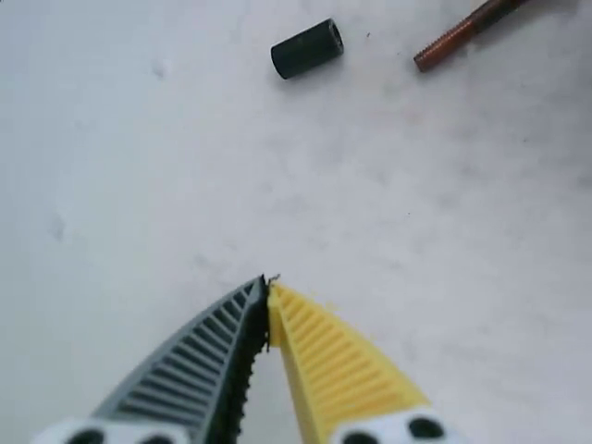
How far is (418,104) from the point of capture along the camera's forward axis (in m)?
0.199

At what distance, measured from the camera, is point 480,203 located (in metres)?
0.185

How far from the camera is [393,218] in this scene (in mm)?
204

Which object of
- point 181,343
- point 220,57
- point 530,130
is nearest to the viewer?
point 181,343

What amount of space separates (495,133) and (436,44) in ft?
0.159

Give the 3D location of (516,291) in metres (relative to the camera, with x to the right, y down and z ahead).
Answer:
(0.092, 0.029, 0.177)

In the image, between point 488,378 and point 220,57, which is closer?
point 488,378

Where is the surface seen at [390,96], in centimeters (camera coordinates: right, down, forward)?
(4.6, -6.3, 20.7)

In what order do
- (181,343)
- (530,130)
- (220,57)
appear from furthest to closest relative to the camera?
(220,57), (530,130), (181,343)

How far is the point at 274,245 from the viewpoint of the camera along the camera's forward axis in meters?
0.239

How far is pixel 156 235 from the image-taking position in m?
0.289

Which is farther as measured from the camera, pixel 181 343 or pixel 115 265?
pixel 115 265

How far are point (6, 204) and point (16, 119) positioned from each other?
0.079 metres

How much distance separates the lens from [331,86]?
0.223m

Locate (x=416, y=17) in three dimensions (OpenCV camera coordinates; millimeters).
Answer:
(57, -99, 201)

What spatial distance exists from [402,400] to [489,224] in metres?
0.121

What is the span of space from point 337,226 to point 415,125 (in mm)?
63

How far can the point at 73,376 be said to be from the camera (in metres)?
0.329

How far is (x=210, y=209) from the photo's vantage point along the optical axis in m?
0.265

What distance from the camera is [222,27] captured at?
26.3cm

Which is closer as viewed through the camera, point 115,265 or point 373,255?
point 373,255

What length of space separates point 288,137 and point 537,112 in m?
0.122

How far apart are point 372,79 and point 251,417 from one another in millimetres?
198
